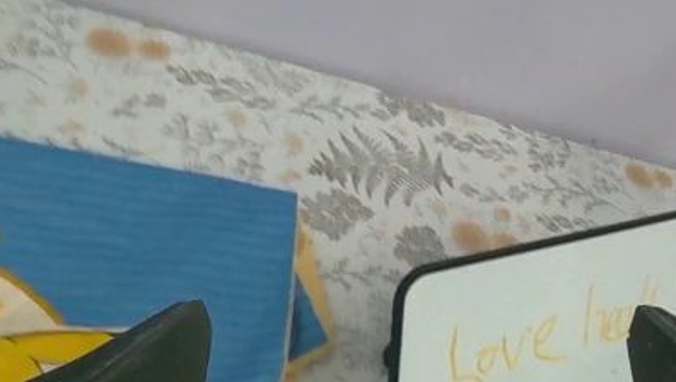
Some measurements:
What's the camera's distance to the spot at <291, 367>?
Answer: 56.4 cm.
Depth to the spot at <9, 40>, please.
Answer: 68.6 cm.
Quick one: depth of the spot at <292, 178>?
Answer: 69.0 cm.
The spot at <361, 292> is further than the spot at <417, 312> by how much?
Answer: 20.7 cm.
Can you tell how far the spot at <594, 309> is from the camera?
Answer: 50.9 cm.
Estimate the distance from the camera to the spot at <238, 341>.
Answer: 55.1 cm.
